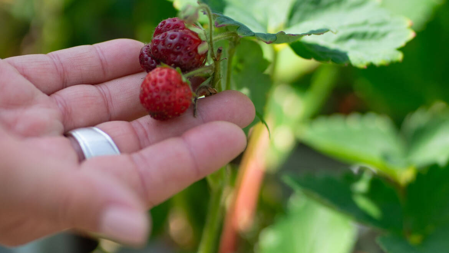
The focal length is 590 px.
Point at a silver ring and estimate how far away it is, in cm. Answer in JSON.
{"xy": [94, 142], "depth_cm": 21.8}
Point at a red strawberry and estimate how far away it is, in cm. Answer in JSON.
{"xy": [179, 49], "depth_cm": 22.6}
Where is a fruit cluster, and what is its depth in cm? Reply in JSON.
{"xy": [165, 78], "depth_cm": 21.9}
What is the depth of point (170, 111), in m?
0.221
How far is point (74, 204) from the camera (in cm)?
18.2
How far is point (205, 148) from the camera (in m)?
0.208
